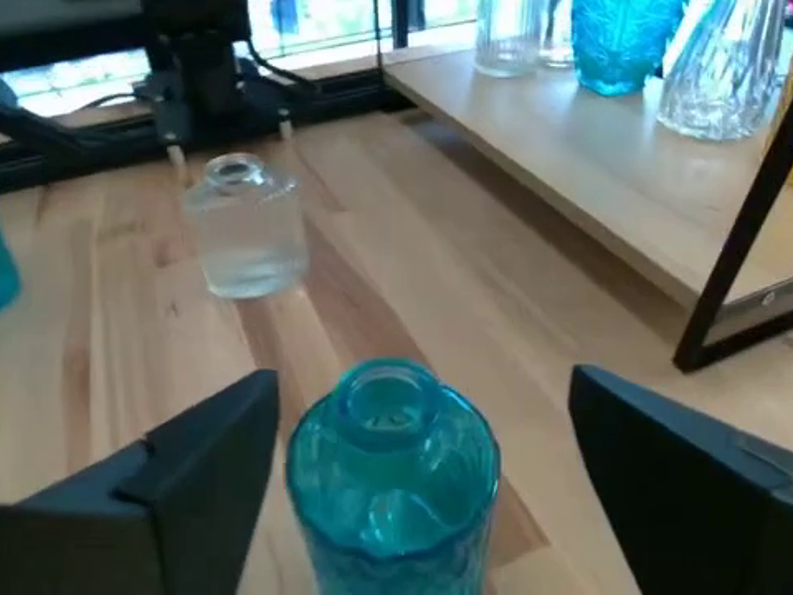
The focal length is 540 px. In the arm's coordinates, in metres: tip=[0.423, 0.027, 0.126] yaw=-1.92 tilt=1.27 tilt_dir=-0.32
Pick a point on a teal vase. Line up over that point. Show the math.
Teal vase: pixel (390, 471)
Going straight down, the gripper lands at: (431, 504)
Error right in the image ≈ -0.011 m
Error up in the image ≈ 0.006 m
Image right, in the arm's axes = (cos(yaw), sin(yaw)) = (cos(-1.92), sin(-1.92)) = (-0.342, -0.940)
Image up, in the arm's axes = (-sin(yaw), cos(yaw)) = (0.940, -0.342)
Move = error right * image right + error up * image up = -0.011 * (-0.342, -0.940) + 0.006 * (0.940, -0.342) = (0.009, 0.008) m
Target = tip + move = (0.423, 0.027) + (0.009, 0.008) = (0.432, 0.035) m
Distance to move = sqrt(0.009^2 + 0.008^2) = 0.012 m
Already lined up (within 0.02 m)? 0.012 < 0.02, so yes
